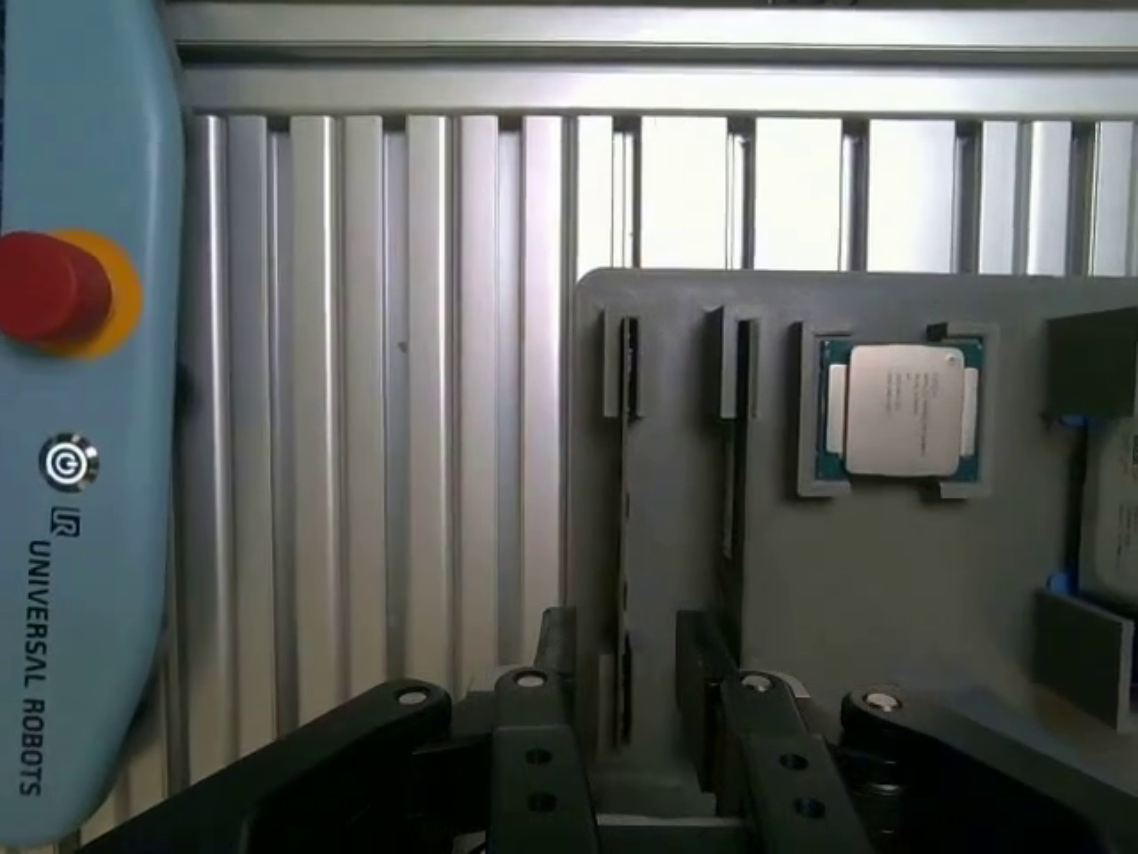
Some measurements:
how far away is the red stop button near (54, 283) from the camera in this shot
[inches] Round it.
7
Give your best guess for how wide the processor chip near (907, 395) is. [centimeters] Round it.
4
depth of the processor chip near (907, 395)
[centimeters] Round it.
22
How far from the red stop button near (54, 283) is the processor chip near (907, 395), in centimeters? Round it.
25
